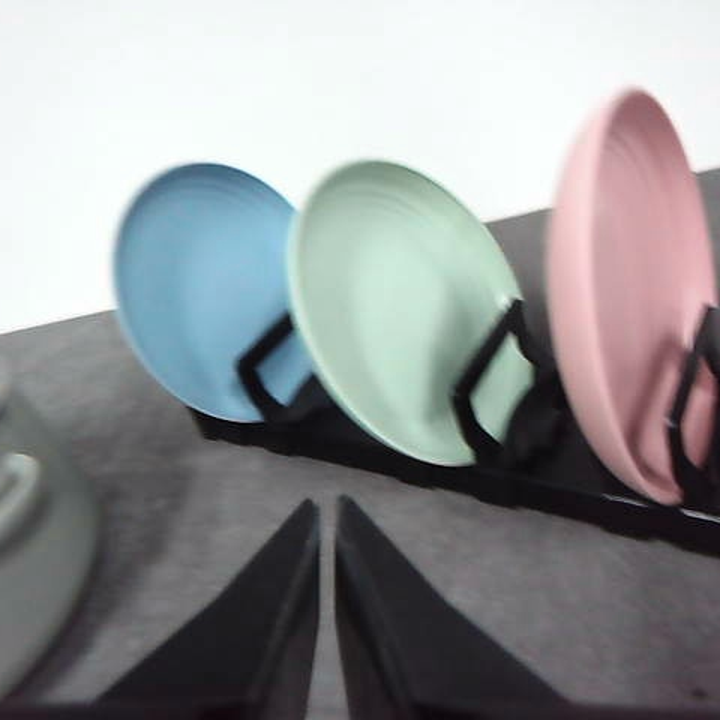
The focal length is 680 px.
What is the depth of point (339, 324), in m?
0.405
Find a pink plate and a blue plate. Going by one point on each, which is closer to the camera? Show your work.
Pink plate: at (630, 270), depth ~ 37.8 cm
Blue plate: at (200, 251), depth ~ 52.2 cm
Comparison: 37.8 < 52.2
Closer: pink plate
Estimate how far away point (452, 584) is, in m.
0.366
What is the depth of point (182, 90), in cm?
70.7
